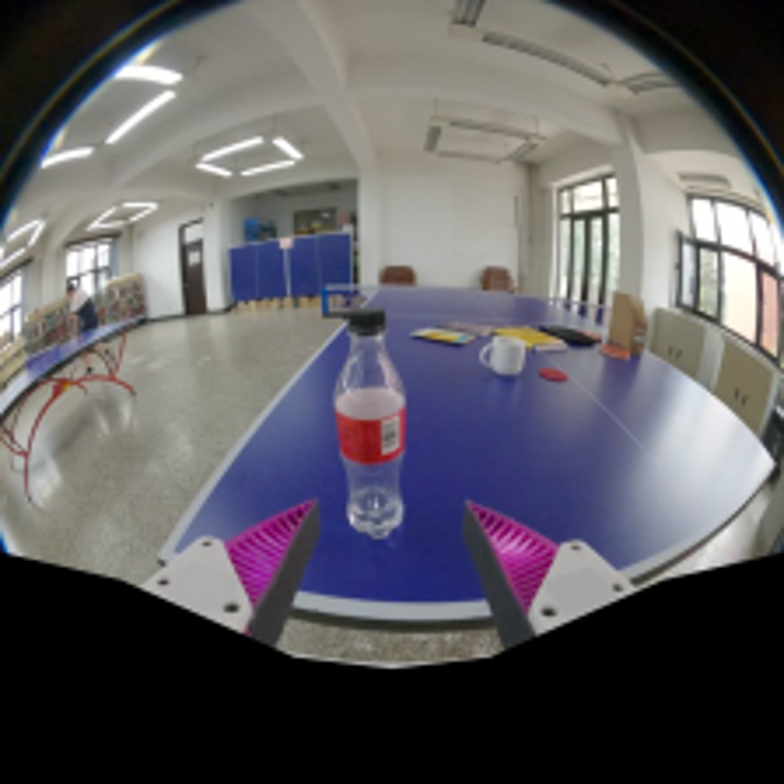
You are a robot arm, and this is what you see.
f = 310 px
Would it be a mistake to describe the bottle at 369,390 as being to the right of the white cup in this photo?
a: no b: yes

b

If the white cup shifted slightly left in the frame, would the horizontal distance between the white cup and the bottle at 369,390 shrink?
a: no b: yes

b

For which would a laser rangefinder at the camera measure a shorter light flight time: the white cup or the bottle at 369,390?
a: the white cup b: the bottle

b

If a radar at the camera scanned the scene, which of the bottle at 369,390 or the white cup would give the longer echo delay?
a: the white cup b: the bottle

a

